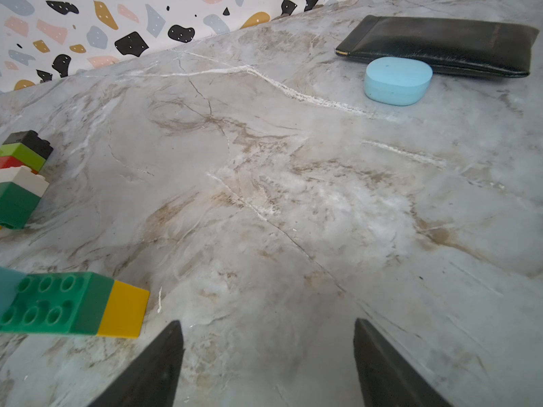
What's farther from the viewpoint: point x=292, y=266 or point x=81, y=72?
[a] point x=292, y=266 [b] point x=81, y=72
b
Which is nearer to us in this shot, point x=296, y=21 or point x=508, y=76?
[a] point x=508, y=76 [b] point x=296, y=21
a
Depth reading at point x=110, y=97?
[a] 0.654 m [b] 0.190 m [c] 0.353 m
c
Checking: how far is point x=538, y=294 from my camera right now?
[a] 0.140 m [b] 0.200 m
a
